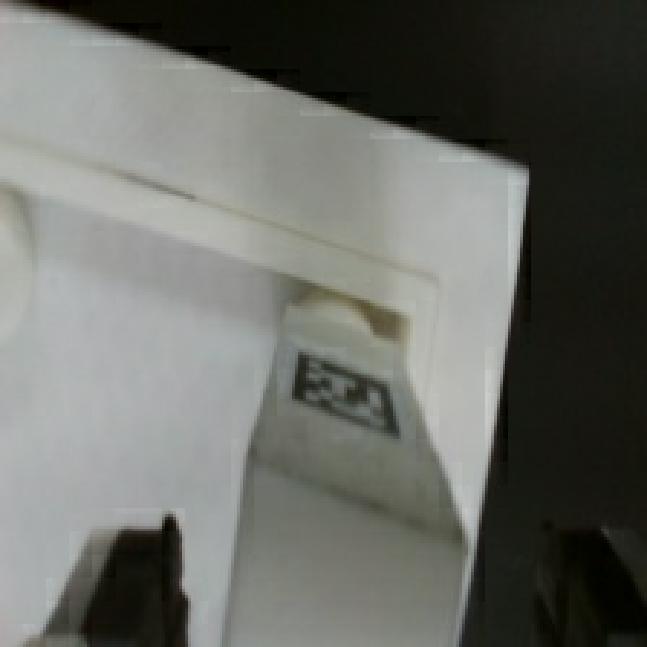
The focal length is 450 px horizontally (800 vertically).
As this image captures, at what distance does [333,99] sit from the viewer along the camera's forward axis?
149 millimetres

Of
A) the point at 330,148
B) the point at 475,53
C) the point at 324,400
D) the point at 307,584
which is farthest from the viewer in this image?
the point at 475,53

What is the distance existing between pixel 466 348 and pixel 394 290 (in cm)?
2.2

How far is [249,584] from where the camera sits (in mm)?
65

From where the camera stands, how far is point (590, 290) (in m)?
0.15

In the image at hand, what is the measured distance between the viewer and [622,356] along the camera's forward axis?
0.518 ft

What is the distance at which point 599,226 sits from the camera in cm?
15.3

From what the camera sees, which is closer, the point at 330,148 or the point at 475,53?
the point at 330,148

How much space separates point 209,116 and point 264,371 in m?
0.05

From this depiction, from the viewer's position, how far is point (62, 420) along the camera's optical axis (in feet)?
0.51

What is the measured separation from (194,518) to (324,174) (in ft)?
0.28

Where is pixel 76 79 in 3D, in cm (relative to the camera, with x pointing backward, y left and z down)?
(-12.1, 6.6, -3.6)

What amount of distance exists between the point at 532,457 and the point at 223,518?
0.358 ft

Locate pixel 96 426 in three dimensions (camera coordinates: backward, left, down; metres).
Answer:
(-0.156, 0.079, 0.021)

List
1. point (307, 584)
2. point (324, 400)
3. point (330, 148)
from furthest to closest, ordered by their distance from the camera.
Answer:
1. point (330, 148)
2. point (324, 400)
3. point (307, 584)

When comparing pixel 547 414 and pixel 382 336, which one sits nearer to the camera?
pixel 382 336

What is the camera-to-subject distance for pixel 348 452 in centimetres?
7.4

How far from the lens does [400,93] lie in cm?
14.9

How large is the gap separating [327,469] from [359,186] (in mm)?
65

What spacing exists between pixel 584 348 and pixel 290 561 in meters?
0.13

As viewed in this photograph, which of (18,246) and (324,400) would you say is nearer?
(324,400)

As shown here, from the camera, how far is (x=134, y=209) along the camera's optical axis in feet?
0.41

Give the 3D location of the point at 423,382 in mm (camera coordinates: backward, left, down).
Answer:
(-129, -27, 10)
